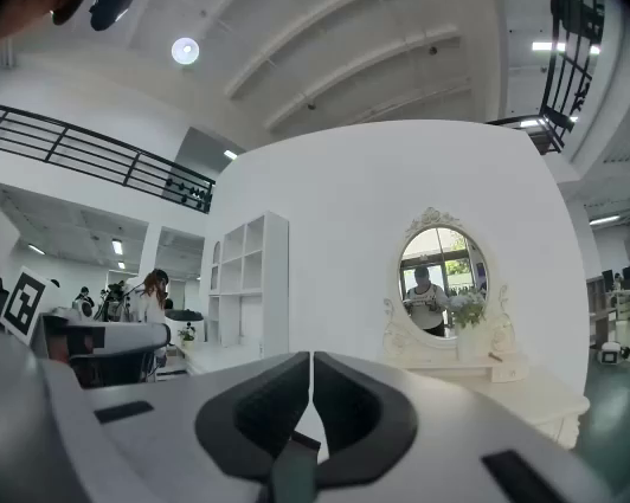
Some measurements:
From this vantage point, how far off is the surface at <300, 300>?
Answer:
about 131 cm
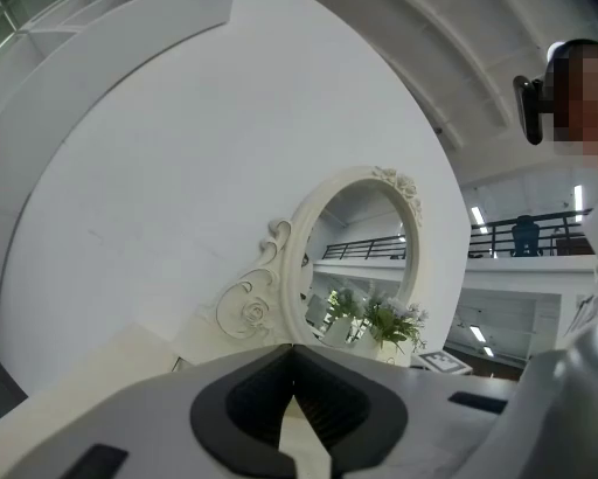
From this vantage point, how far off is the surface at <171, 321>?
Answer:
about 35 cm
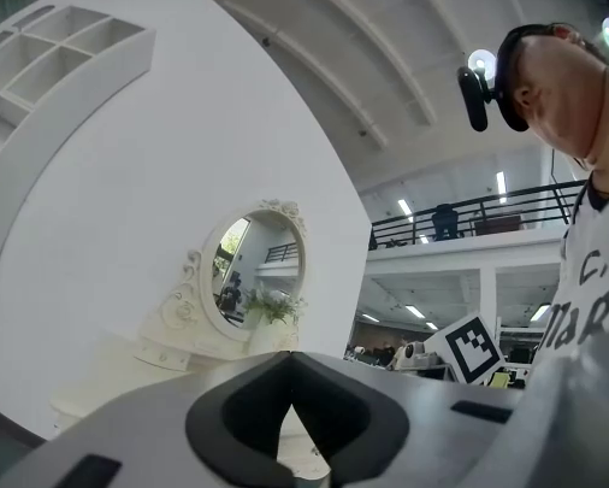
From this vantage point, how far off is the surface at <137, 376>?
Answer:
about 35 cm
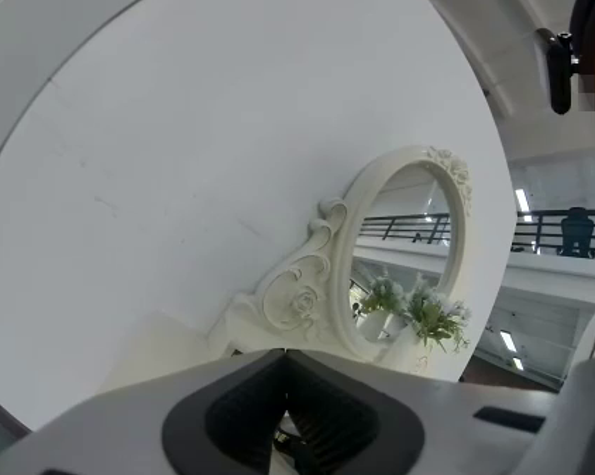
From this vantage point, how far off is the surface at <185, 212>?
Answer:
about 39 cm
